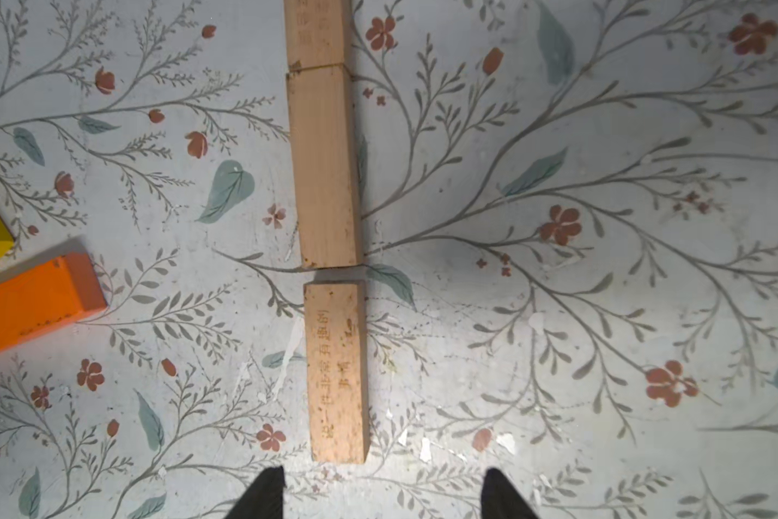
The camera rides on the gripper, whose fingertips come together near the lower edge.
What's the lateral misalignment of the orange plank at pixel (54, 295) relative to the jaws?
Left: 0.164 metres.

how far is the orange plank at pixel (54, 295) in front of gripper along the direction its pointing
Around 0.095 metres.

